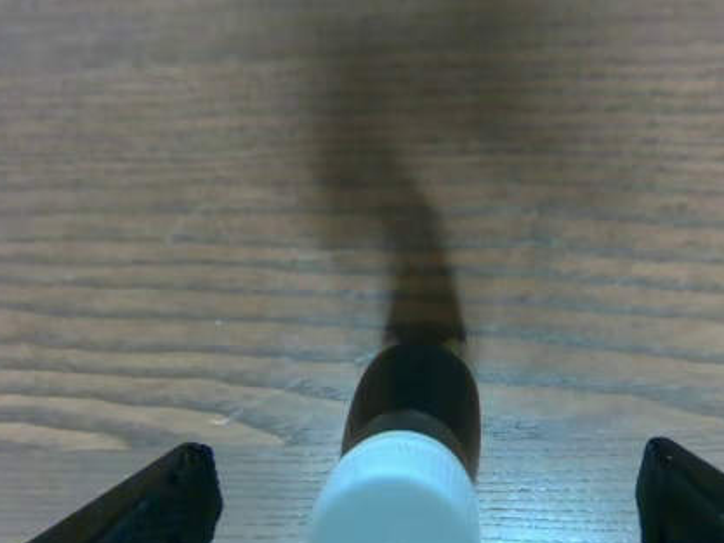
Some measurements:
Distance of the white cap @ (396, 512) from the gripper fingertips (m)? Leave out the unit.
0.007
